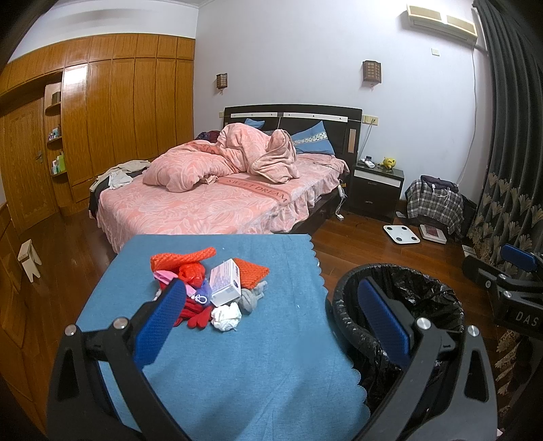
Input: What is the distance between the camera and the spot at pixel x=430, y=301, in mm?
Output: 399
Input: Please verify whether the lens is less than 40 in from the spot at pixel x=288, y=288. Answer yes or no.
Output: Yes
